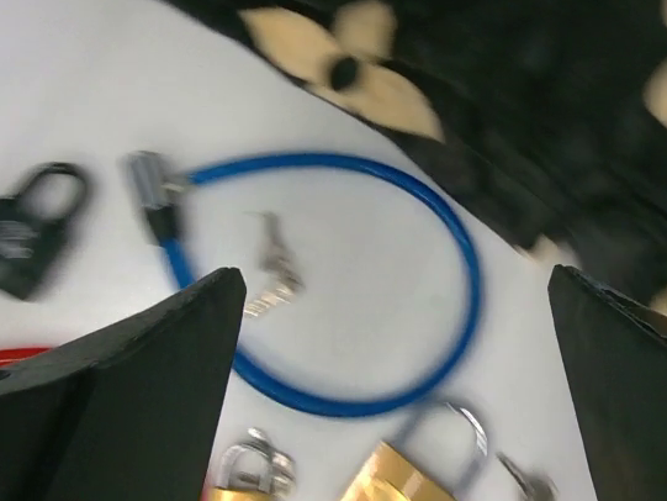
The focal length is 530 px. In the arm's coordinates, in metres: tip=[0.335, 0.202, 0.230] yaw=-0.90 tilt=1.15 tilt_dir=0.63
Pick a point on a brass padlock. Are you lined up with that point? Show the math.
Brass padlock: at (391, 486)
Going straight down, the gripper lands at: (367, 326)
Offset right in the picture ≈ 0.016 m
Offset up in the picture ≈ -0.097 m
Picture right, in the arm's axes = (cos(yaw), sin(yaw)) = (cos(-0.90), sin(-0.90)) = (0.622, -0.783)
Picture up, in the arm's axes = (-sin(yaw), cos(yaw)) = (0.783, 0.622)
Move = offset right · picture right + offset up · picture up = 0.016 · (0.622, -0.783) + (-0.097) · (0.783, 0.622) = (-0.066, -0.073) m
New position = tip + move = (0.335, 0.202) + (-0.066, -0.073) = (0.269, 0.129) m
Length of the move = √((-0.066)² + (-0.073)²) = 0.098 m
Lined up (within 0.02 m)? 0.098 ≥ 0.02, so no
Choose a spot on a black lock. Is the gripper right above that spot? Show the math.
Black lock: at (6, 251)
Going straight down, the gripper lands at: (367, 326)
Offset right in the picture ≈ -0.220 m
Offset up in the picture ≈ 0.040 m
Picture right, in the arm's axes = (cos(yaw), sin(yaw)) = (cos(-0.90), sin(-0.90)) = (0.622, -0.783)
Picture up, in the arm's axes = (-sin(yaw), cos(yaw)) = (0.783, 0.622)
Move = offset right · picture right + offset up · picture up = -0.220 · (0.622, -0.783) + 0.040 · (0.783, 0.622) = (-0.106, 0.197) m
New position = tip + move = (0.335, 0.202) + (-0.106, 0.197) = (0.229, 0.399) m
Length of the move = √((-0.106)² + 0.197²) = 0.224 m
Lined up (within 0.02 m)? 0.224 ≥ 0.02, so no
